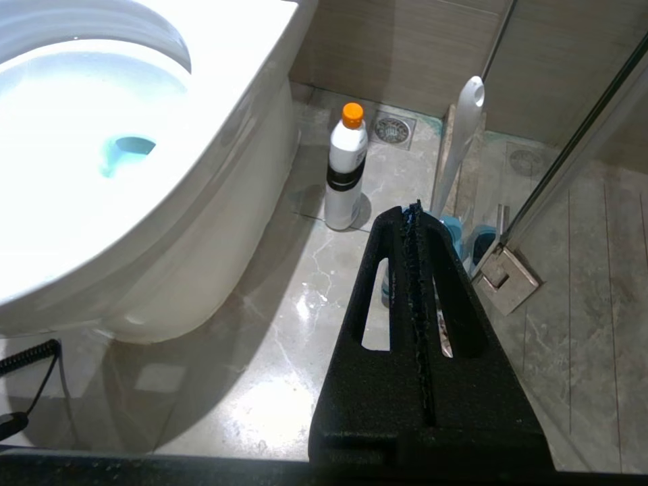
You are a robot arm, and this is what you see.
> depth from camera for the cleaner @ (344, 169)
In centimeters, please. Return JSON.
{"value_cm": 70.2}
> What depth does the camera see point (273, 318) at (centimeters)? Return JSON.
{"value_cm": 77.6}
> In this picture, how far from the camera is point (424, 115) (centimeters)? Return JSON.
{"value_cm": 103.5}
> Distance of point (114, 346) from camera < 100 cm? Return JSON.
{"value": true}
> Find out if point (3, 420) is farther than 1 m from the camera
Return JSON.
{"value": false}
